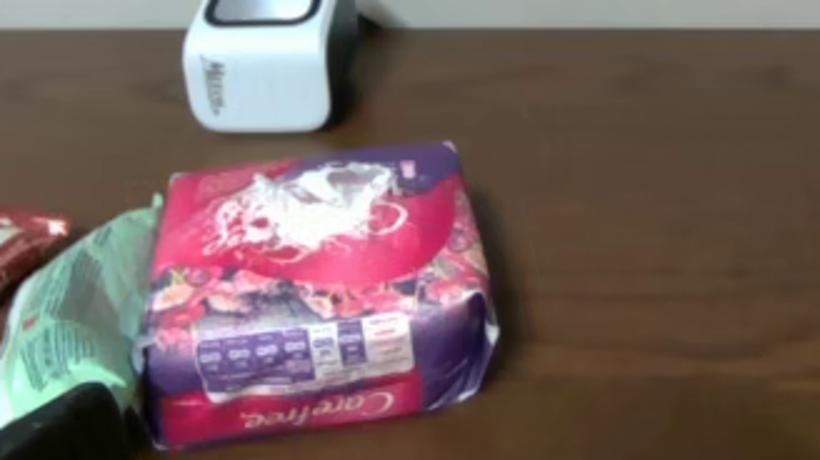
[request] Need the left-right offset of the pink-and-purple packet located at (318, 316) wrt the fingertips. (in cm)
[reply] 6.9 centimeters to the left
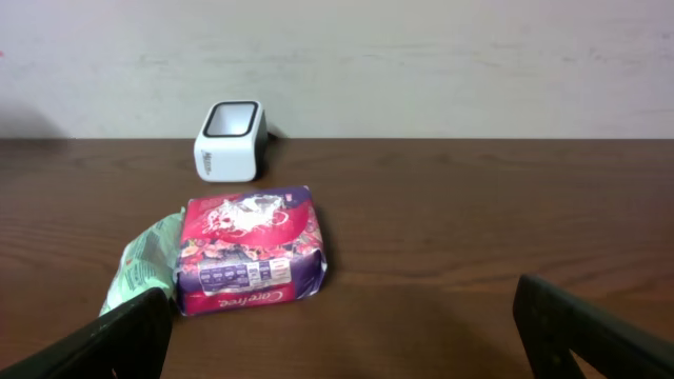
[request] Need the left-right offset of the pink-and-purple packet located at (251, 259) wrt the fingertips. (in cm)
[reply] 6.9 centimeters to the left
